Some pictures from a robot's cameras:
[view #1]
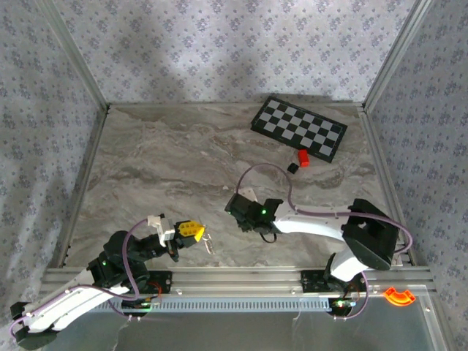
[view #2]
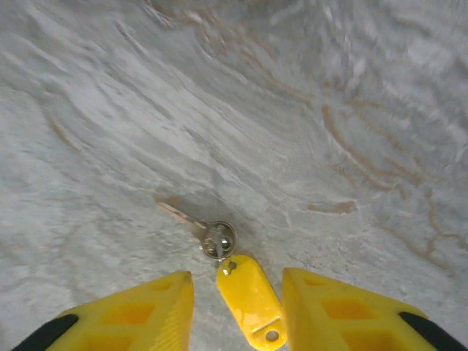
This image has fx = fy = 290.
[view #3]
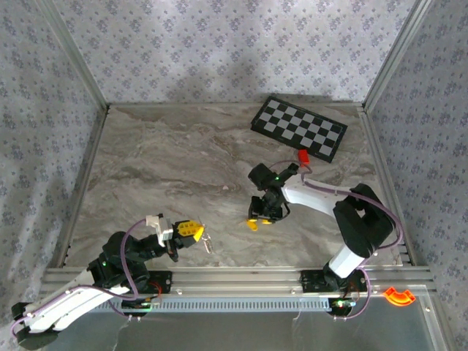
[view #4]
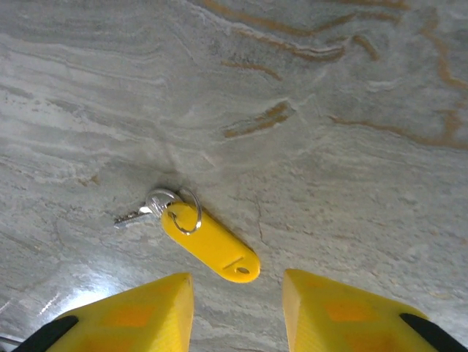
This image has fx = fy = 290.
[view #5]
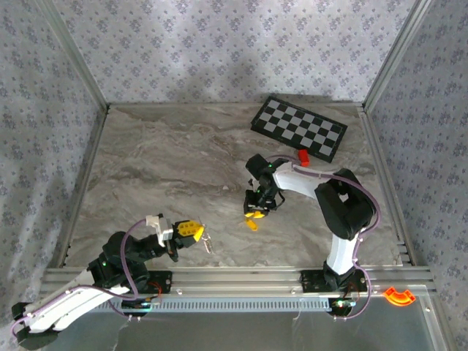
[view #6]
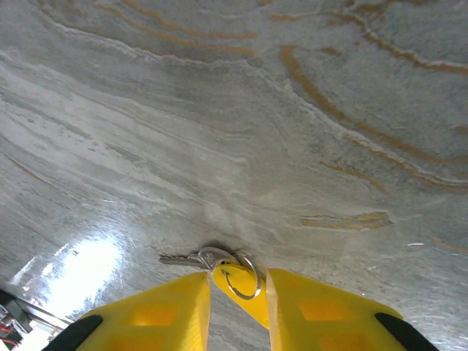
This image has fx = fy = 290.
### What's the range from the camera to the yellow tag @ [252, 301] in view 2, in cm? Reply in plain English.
The estimated depth of the yellow tag @ [252, 301] in view 2 from the camera is 13.3 cm.

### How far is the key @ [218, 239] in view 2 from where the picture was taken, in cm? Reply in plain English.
The scene depth at the key @ [218, 239] in view 2 is 13.7 cm.

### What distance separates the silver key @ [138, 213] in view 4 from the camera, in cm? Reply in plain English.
The picture puts the silver key @ [138, 213] in view 4 at a depth of 12.6 cm.

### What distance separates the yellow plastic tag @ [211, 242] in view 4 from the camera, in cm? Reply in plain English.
Looking through the camera, the yellow plastic tag @ [211, 242] in view 4 is about 11.8 cm away.

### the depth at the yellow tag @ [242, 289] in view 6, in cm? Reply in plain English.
Measured from the camera, the yellow tag @ [242, 289] in view 6 is 11.8 cm away.

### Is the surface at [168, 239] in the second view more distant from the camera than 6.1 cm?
Yes

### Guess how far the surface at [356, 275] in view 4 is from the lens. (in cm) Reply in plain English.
The distance between the lens and the surface at [356, 275] in view 4 is 11.0 cm.

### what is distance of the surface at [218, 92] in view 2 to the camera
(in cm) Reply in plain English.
The surface at [218, 92] in view 2 lies at roughly 14.0 cm from the camera.

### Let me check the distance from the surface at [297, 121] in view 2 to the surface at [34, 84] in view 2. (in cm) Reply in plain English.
The Euclidean distance from the surface at [297, 121] in view 2 to the surface at [34, 84] in view 2 measures 12.9 cm.

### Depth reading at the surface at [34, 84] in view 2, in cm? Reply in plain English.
The distance from the camera to the surface at [34, 84] in view 2 is 13.7 cm.

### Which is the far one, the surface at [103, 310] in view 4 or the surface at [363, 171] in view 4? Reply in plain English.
Between the surface at [103, 310] in view 4 and the surface at [363, 171] in view 4, the one lying at greater depth is the surface at [363, 171] in view 4.

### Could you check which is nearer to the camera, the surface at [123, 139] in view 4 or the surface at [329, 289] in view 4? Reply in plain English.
Of the surface at [123, 139] in view 4 and the surface at [329, 289] in view 4, nearest the camera position is the surface at [329, 289] in view 4.

